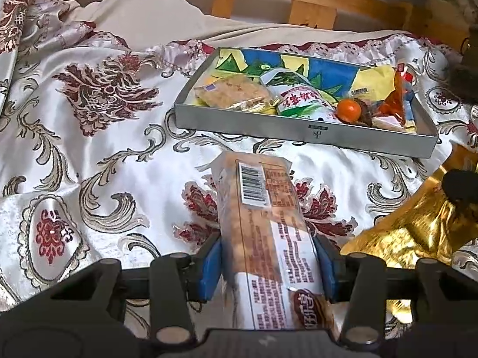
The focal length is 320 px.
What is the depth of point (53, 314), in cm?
5.4
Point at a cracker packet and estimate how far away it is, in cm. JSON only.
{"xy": [271, 274], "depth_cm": 11.7}
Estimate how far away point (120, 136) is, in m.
0.35
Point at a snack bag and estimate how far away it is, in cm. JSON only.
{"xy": [237, 92], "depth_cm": 43.0}
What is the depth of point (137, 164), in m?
0.31
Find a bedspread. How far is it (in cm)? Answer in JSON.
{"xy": [56, 161], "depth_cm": 25.4}
